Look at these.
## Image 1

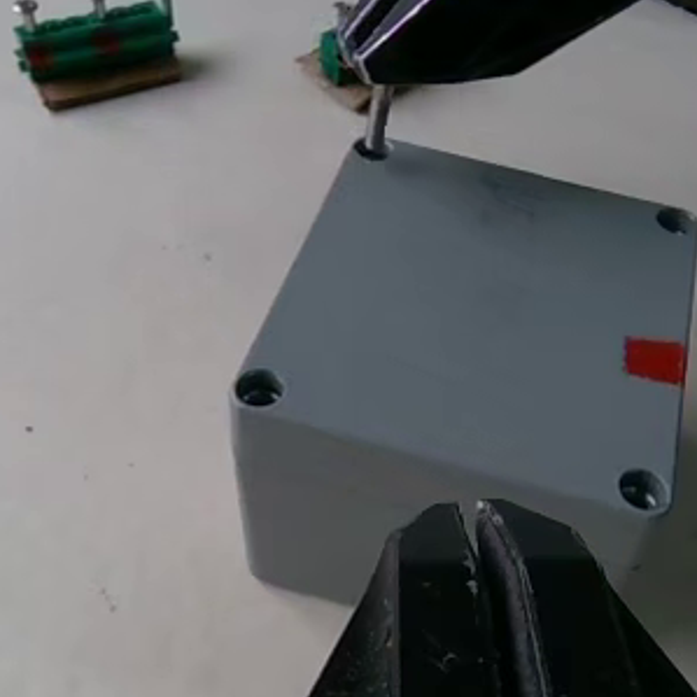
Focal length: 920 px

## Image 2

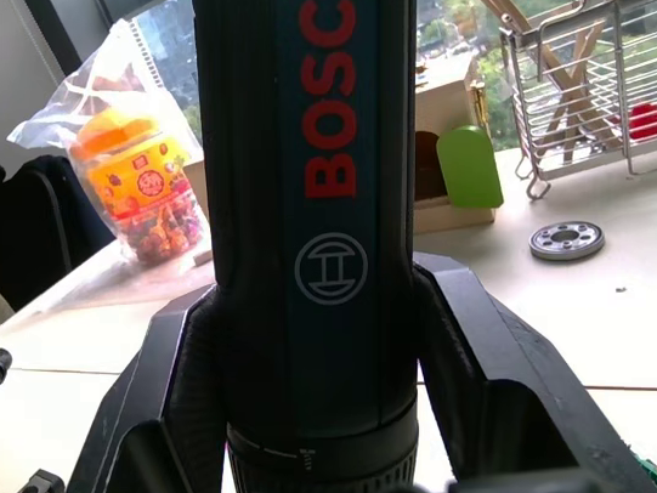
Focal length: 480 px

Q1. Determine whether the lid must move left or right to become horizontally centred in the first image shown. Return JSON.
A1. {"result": "left"}

